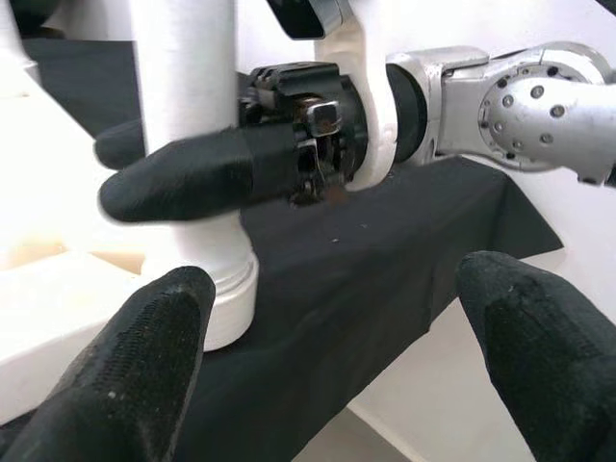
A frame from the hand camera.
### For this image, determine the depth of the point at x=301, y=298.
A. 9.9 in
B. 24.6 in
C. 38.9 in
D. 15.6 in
A. 9.9 in

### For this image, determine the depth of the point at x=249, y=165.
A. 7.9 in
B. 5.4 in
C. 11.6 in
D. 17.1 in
B. 5.4 in

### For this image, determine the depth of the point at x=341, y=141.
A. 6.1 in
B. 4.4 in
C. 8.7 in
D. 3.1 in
A. 6.1 in

